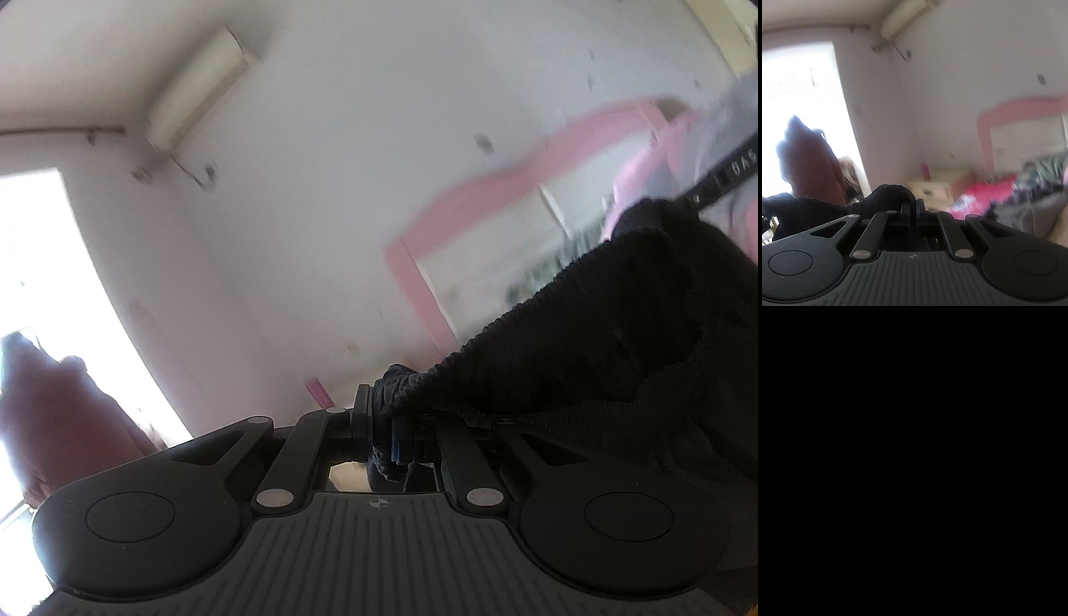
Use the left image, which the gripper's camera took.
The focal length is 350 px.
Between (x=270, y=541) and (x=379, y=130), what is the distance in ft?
5.147

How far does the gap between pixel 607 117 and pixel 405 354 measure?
1.382 meters

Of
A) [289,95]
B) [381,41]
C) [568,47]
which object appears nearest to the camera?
[568,47]

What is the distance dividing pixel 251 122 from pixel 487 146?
1.166 m

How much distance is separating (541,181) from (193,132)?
73.60 inches

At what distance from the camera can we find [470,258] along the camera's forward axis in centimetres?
138.0

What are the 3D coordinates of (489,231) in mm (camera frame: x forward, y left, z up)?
(1326, -425, 321)

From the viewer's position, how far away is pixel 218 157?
65.80 inches

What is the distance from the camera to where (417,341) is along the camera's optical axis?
1610 millimetres

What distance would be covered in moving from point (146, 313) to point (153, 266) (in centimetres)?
27.8

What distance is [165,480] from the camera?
58mm

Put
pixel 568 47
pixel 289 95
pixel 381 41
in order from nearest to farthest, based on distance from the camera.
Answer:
pixel 568 47, pixel 381 41, pixel 289 95

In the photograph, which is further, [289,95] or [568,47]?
[289,95]

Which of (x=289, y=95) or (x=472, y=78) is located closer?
(x=472, y=78)

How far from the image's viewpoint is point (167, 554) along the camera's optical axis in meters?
0.040

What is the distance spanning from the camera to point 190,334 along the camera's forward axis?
1473mm

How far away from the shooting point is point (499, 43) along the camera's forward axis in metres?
1.120

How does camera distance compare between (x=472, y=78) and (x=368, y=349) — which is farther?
(x=368, y=349)

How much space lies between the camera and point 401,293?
1564 mm

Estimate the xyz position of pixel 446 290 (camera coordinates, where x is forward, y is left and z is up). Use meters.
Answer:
(1.447, -0.269, 0.096)

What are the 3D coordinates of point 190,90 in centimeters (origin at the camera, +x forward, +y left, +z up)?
(149.1, 107.3, 125.2)

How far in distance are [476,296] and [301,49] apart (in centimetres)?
145.7

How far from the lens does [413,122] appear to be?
133.5 cm
